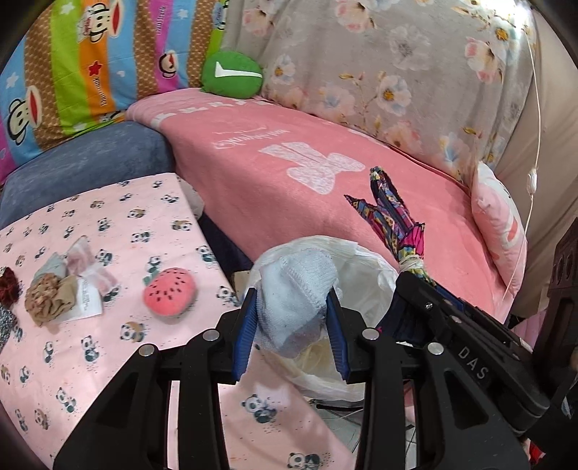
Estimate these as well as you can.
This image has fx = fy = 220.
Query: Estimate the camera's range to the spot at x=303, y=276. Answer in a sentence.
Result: In camera coordinates, the spot at x=303, y=276 has a depth of 4.3 inches.
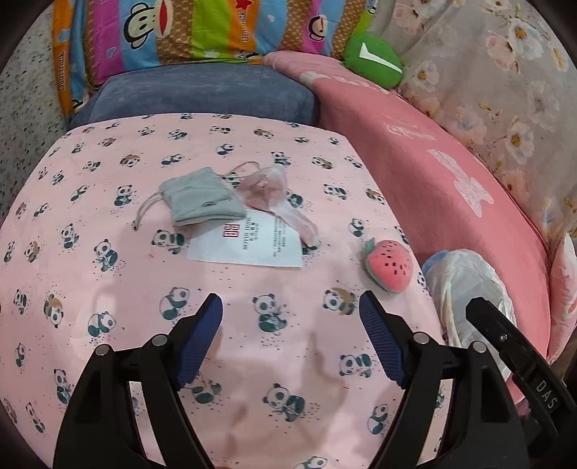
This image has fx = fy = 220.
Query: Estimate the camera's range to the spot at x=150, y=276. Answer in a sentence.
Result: In camera coordinates, the spot at x=150, y=276 has a depth of 6.9 inches.
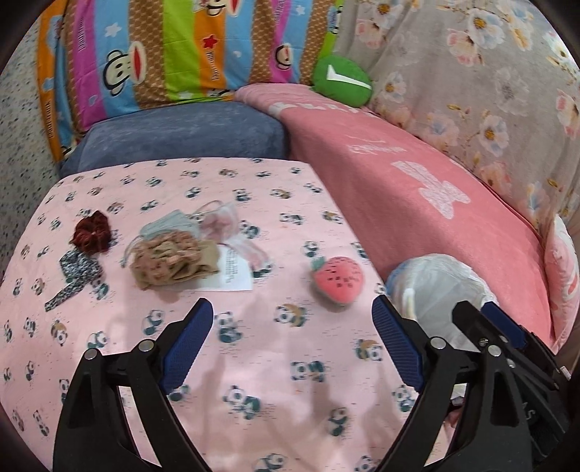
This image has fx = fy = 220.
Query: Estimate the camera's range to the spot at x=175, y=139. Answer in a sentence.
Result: In camera coordinates, the spot at x=175, y=139 has a depth of 21.2 inches.
